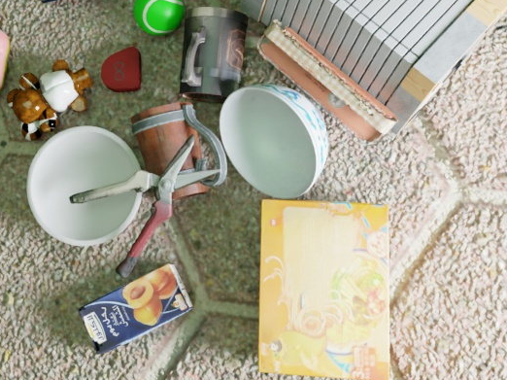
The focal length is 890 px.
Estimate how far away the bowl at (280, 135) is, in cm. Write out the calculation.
Edges: (273, 84), (273, 198)
Actual size ~ 13.6 cm
Size in pixels = 198 - 84 = 114 px
Depth = focal length * actual size / size in pixels = 890 * 13.6 / 114 = 106.2 cm
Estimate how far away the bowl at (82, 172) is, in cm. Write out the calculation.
Edges: (84, 125), (84, 246)
Actual size ~ 15.4 cm
Size in pixels = 246 - 125 = 121 px
Depth = focal length * actual size / size in pixels = 890 * 15.4 / 121 = 113.3 cm
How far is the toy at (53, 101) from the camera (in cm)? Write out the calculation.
Edges: (16, 116), (88, 73)
Actual size ~ 11.0 cm
Size in pixels = sqrt((88 - 16)**2 + (116 - 73)**2) = 84 px
Depth = focal length * actual size / size in pixels = 890 * 11.0 / 84 = 116.5 cm
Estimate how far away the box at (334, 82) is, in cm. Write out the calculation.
Edges: (265, 31), (387, 133)
Actual size ~ 18.5 cm
Size in pixels = sqrt((387 - 265)**2 + (133 - 31)**2) = 159 px
Depth = focal length * actual size / size in pixels = 890 * 18.5 / 159 = 103.6 cm
